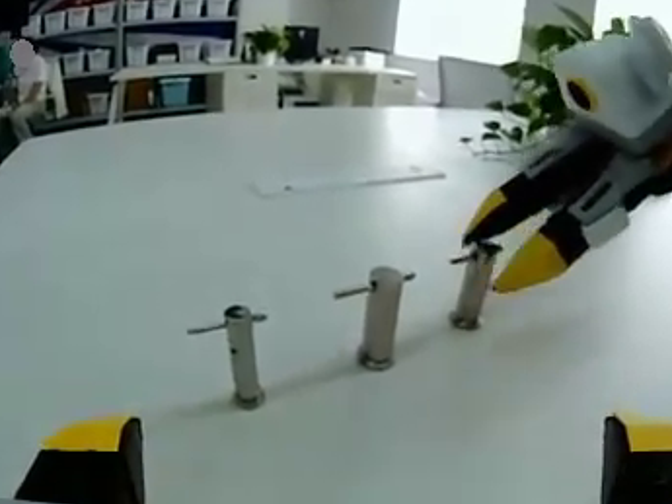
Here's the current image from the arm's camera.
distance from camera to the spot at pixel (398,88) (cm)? ~325.8 cm
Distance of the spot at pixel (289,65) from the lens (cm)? ~318.2 cm
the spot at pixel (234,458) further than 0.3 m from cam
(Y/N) N
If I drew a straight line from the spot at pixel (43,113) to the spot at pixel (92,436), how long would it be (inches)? ~179.7 in
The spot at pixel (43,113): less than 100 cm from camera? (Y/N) N
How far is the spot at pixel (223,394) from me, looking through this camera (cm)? ~22.4 cm
